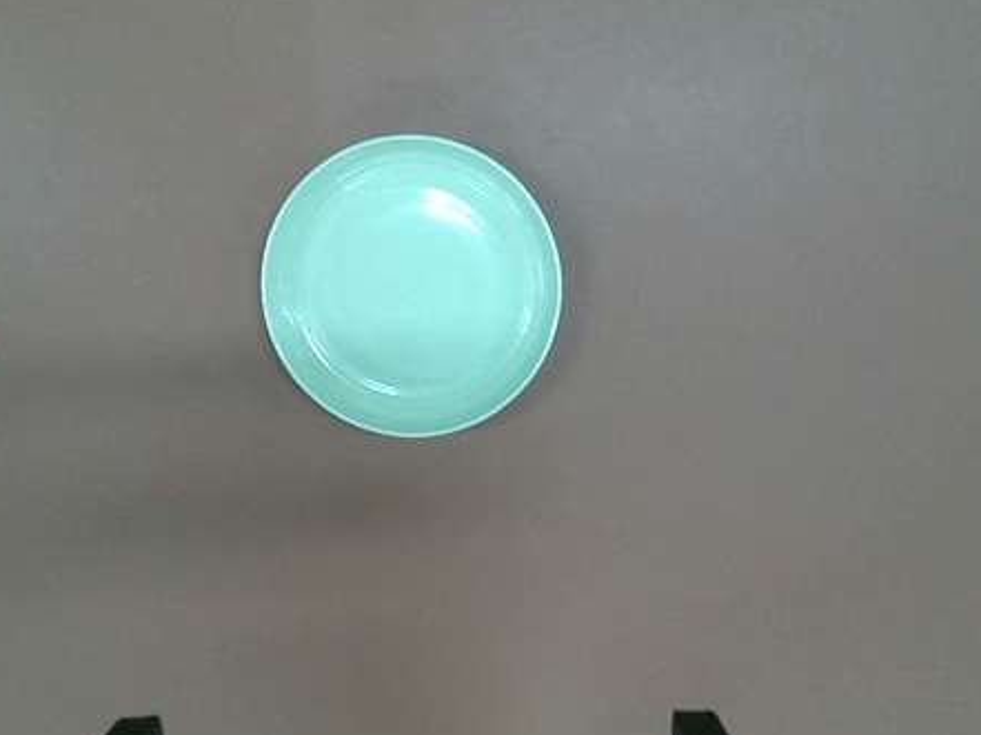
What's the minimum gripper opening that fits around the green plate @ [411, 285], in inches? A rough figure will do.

8 in

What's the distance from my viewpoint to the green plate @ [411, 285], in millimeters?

587 mm

